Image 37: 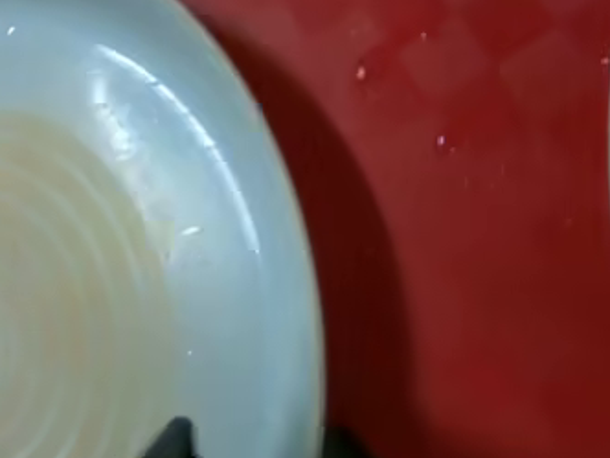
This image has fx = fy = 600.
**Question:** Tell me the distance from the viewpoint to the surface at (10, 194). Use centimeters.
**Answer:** Roughly 12.7 centimetres.

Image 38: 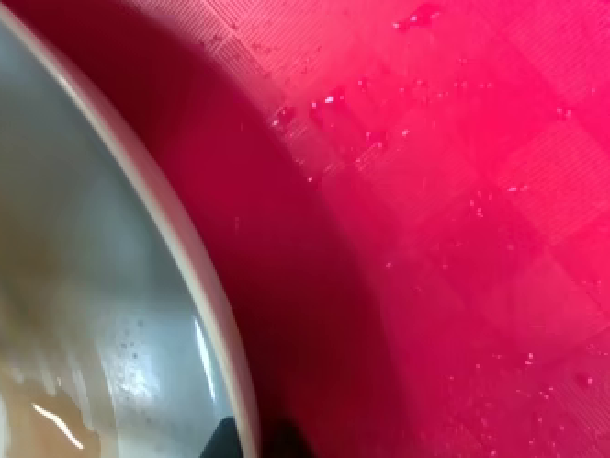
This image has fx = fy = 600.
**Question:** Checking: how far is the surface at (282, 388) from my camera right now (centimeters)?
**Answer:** Roughly 9.4 centimetres.

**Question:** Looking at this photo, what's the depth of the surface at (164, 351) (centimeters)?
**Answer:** Roughly 9.4 centimetres.

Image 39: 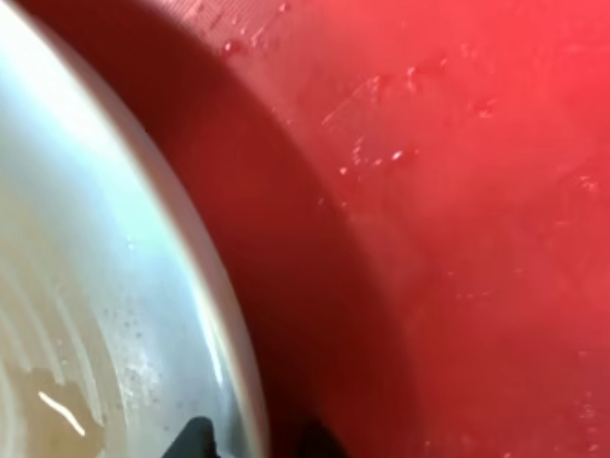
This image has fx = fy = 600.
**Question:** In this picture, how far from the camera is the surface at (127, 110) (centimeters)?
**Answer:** Roughly 8.9 centimetres.

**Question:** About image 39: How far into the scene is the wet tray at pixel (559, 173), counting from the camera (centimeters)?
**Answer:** Roughly 7.4 centimetres.

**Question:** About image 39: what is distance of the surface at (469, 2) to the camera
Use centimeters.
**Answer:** Roughly 7.2 centimetres.

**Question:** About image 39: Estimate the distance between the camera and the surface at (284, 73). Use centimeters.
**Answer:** Roughly 8.1 centimetres.

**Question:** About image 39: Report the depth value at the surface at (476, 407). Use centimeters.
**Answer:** Roughly 8.3 centimetres.

